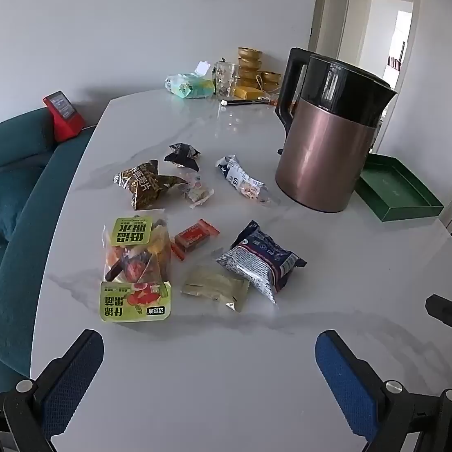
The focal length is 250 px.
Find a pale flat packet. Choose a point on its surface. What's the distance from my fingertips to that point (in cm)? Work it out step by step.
Where the fingertips would meet: at (206, 325), depth ≈ 13.1 cm
Pale flat packet: at (216, 288), depth ≈ 25.6 cm
Ahead = object depth - fingertip depth = 25.6 - 13.1 = 12.5 cm
Right of the fingertips ≈ 1.0 cm
Down from the fingertips ≈ -0.5 cm
Distance = √(ahead² + right² + down²) = √(12.5² + 1.0² + (-0.5)²) = 12.5 cm
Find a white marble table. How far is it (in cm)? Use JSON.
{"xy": [206, 372], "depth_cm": 21.7}
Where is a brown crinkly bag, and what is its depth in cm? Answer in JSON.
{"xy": [145, 184], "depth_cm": 32.6}
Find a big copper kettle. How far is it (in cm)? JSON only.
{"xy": [324, 147], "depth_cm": 30.7}
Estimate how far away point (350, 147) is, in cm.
29.5
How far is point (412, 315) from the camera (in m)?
0.26
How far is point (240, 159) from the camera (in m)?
0.46
